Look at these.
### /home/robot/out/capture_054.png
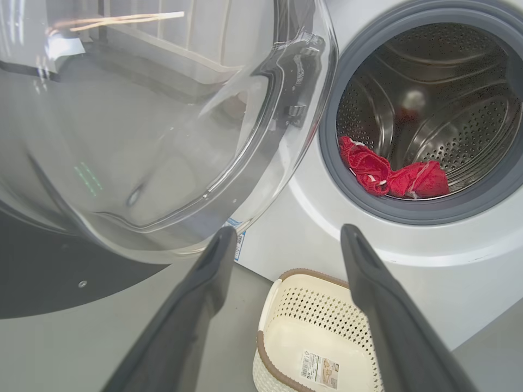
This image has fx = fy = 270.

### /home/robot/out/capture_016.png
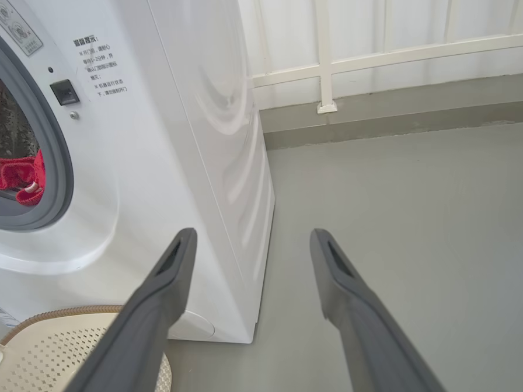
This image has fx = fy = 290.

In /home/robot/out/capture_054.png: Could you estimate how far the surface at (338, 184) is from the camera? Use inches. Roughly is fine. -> approximately 18 inches
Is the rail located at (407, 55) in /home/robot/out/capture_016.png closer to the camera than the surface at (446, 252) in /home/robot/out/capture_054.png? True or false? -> false
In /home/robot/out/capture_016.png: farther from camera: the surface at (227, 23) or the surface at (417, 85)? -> the surface at (417, 85)
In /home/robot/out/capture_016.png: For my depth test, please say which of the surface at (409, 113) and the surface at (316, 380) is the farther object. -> the surface at (409, 113)
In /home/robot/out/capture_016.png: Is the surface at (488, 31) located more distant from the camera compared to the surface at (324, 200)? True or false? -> true
